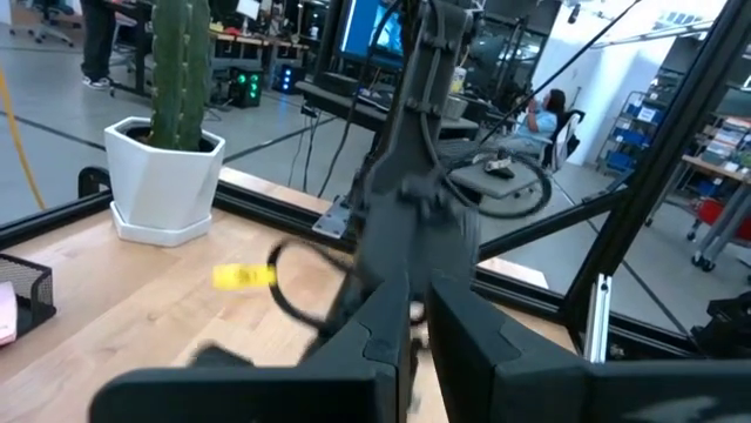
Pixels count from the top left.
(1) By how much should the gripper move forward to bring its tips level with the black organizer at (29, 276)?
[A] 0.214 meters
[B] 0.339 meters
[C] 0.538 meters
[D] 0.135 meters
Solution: A
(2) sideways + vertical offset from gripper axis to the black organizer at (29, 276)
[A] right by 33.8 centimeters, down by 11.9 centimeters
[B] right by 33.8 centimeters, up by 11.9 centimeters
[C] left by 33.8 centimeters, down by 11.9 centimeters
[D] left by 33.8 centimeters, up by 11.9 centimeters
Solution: C
